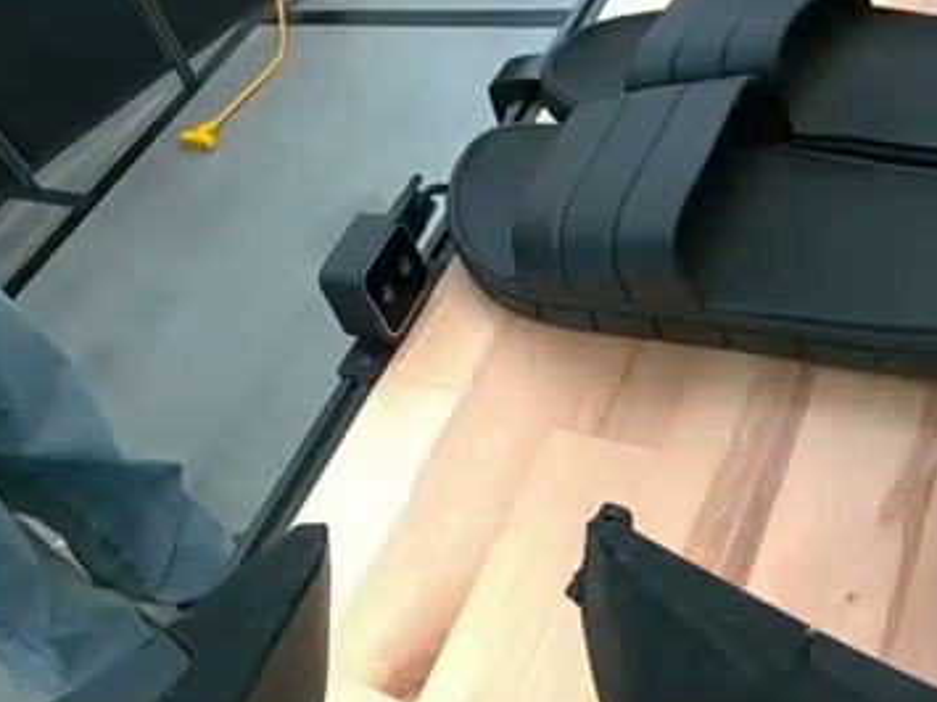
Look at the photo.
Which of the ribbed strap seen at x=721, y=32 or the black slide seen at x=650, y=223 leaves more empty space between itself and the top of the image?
The black slide.

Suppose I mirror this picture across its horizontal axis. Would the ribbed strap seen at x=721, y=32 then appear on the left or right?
Right.

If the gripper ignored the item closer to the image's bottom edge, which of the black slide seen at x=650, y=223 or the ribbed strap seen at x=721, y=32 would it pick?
The ribbed strap.

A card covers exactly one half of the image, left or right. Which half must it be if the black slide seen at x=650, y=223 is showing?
Left.

